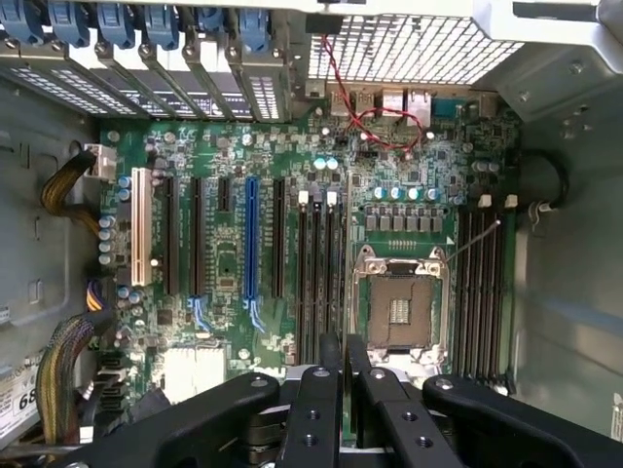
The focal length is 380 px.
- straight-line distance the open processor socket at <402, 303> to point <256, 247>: 12.2 cm
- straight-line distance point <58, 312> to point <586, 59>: 33.5 cm
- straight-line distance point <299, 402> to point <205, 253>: 21.9 cm
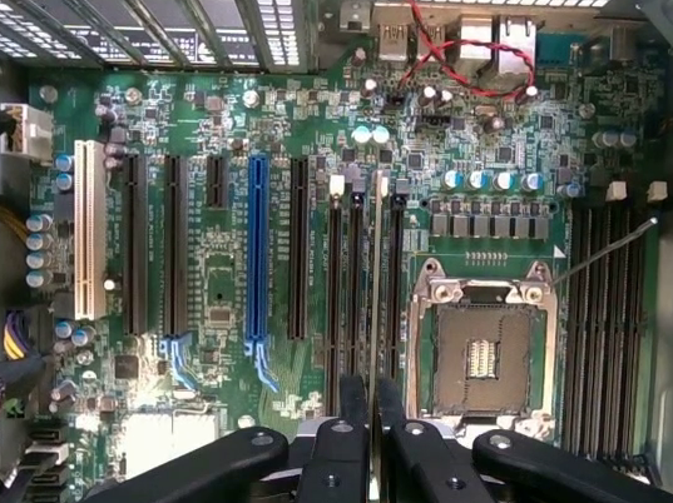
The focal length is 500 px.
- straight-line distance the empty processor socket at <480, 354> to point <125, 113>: 21.9 cm
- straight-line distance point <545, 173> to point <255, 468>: 21.8 cm
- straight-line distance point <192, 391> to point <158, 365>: 2.2 cm
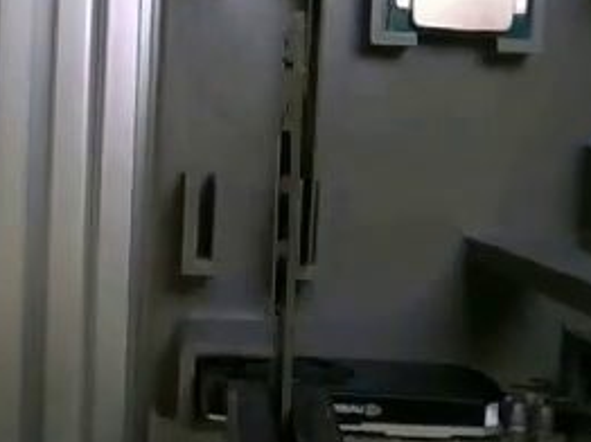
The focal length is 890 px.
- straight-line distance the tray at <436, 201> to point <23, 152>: 15.6 cm
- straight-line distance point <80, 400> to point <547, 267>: 17.7 cm
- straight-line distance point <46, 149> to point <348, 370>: 13.6 cm
